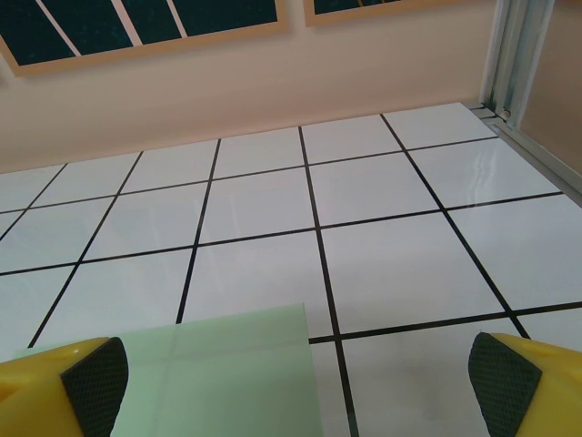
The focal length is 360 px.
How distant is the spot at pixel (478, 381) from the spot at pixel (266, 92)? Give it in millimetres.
roughly 420 millimeters
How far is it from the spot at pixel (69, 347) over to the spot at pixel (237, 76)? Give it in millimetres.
roughly 410 millimeters
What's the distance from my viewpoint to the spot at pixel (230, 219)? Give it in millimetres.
roughly 314 millimeters
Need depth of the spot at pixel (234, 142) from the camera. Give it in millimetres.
roughly 434 millimeters
